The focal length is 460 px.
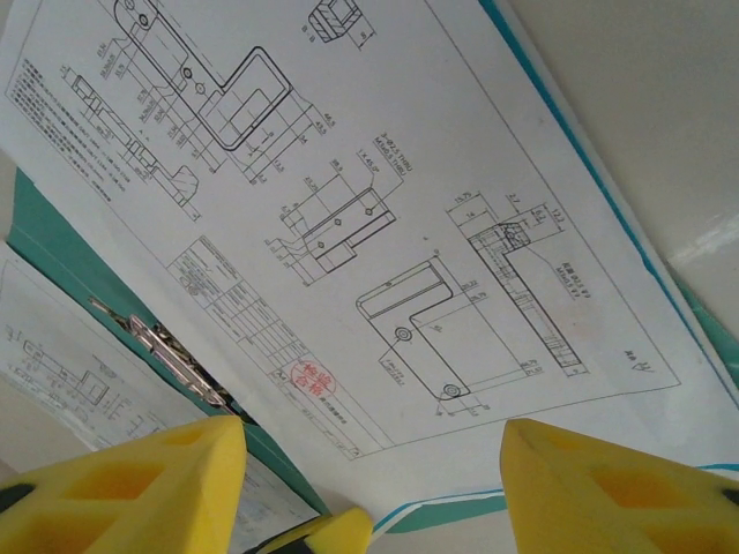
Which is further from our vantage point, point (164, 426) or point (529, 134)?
point (164, 426)

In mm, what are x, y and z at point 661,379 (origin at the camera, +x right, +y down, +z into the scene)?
(107, 37, 163)

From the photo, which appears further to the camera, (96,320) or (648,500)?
(96,320)

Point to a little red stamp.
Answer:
(312, 381)

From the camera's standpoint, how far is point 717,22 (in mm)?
106

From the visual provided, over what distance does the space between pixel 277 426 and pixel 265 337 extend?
7.3cm

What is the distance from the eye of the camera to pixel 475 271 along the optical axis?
167mm

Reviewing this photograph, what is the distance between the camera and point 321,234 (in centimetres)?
18.5

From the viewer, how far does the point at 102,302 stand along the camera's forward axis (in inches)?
10.91

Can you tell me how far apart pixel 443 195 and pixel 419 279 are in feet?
0.123

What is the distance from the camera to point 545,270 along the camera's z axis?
0.512 ft

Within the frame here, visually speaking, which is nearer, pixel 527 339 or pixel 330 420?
pixel 527 339

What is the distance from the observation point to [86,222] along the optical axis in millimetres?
235

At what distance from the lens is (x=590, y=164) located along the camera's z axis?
0.133 meters

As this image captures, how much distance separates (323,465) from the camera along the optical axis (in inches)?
11.13

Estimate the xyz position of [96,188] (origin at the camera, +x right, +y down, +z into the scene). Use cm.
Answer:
(-13.2, -4.3, 21.9)

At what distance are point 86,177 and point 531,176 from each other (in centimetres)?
20.2

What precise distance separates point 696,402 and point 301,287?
6.32 inches
